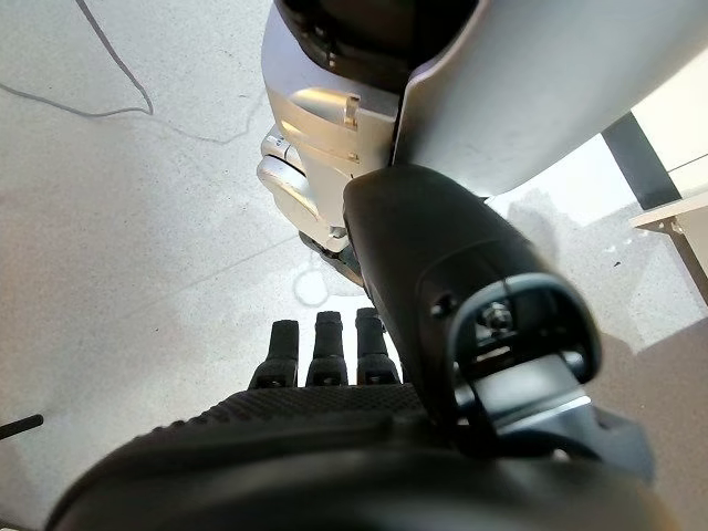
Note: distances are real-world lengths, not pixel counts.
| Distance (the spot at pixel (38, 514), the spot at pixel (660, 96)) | 138 cm |
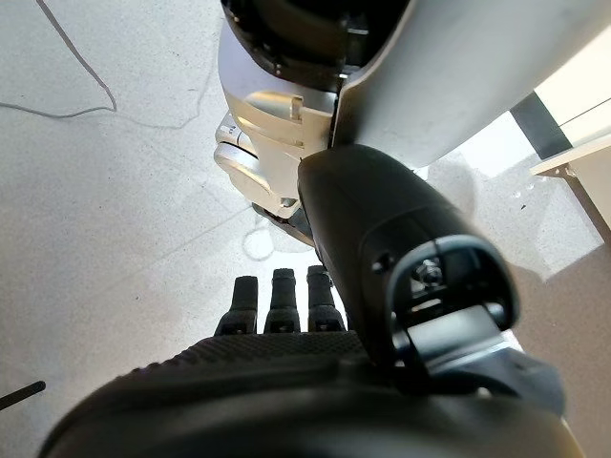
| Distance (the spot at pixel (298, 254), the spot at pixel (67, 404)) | 61 cm |
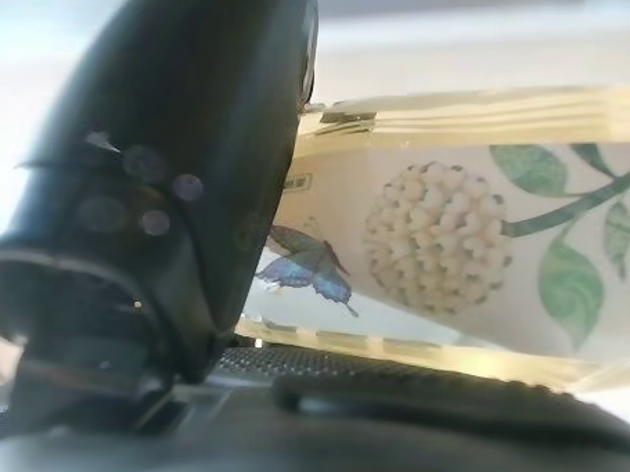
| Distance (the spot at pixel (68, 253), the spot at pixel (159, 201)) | 1 cm |
